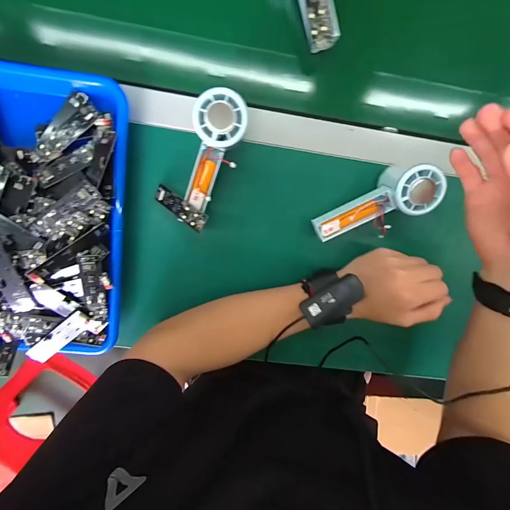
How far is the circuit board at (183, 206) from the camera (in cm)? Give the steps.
Edge pixels: (155, 193), (204, 225)
Actual span: about 7.0 cm
Span in pixels = sqrt((204 - 155)^2 + (225 - 193)^2) = 59 px
Focal length: about 280 px
Depth = focal length * actual span / span in pixels = 280 * 7.0 / 59 = 33.2 cm
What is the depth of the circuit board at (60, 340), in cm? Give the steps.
Edge pixels: (32, 360), (86, 315)
Actual span: about 8.6 cm
Span in pixels = sqrt((86 - 32)^2 + (360 - 315)^2) = 70 px
Depth = focal length * actual span / span in pixels = 280 * 8.6 / 70 = 34.4 cm
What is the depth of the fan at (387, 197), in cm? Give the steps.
Edge pixels: (313, 228), (445, 175)
Actual span: about 17.8 cm
Span in pixels = sqrt((445 - 313)^2 + (228 - 175)^2) = 142 px
Depth = focal length * actual span / span in pixels = 280 * 17.8 / 142 = 35.1 cm
